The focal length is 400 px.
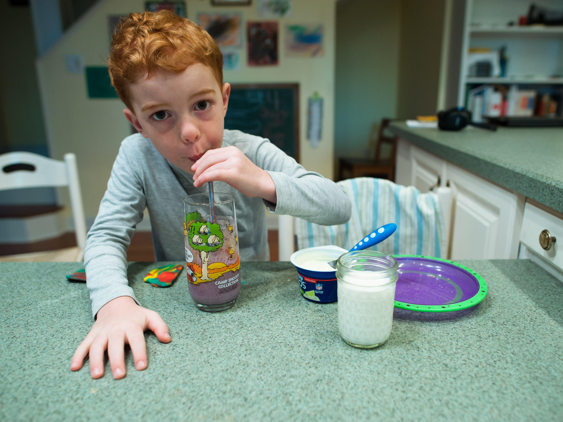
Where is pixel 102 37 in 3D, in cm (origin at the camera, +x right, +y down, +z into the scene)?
(-129, -125, 291)

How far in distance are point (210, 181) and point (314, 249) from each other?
222 mm

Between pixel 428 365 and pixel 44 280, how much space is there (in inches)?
25.9

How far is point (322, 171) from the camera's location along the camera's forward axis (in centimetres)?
316

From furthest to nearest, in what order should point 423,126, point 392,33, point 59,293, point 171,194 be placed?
1. point 392,33
2. point 423,126
3. point 171,194
4. point 59,293

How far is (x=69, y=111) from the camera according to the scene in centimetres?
309

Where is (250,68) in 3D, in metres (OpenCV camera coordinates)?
(-0.23, -1.06, 2.96)

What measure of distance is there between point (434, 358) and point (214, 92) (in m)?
0.52

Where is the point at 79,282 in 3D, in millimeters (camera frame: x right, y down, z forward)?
(-357, 127, 716)

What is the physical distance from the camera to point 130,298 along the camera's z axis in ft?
1.99

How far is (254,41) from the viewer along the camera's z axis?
2890 millimetres

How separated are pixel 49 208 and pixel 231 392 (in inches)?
135

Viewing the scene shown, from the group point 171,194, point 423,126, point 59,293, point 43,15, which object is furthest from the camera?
point 43,15

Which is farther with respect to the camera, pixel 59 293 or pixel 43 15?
pixel 43 15

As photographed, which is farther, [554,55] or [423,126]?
[554,55]

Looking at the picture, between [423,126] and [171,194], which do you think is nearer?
[171,194]

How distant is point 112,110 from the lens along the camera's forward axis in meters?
3.07

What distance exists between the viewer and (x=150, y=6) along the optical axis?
9.53ft

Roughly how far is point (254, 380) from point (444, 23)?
371 cm

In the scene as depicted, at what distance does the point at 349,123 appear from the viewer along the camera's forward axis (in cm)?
466

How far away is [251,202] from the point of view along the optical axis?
976mm

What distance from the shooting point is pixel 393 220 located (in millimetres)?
1043

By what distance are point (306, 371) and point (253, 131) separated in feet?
9.26
